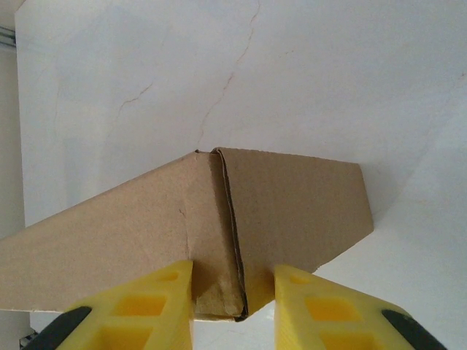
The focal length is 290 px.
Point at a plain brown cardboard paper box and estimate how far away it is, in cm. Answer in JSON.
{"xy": [238, 211], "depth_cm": 8.9}
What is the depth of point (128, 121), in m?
0.386
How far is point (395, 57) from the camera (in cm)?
19.4
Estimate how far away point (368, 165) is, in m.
0.206
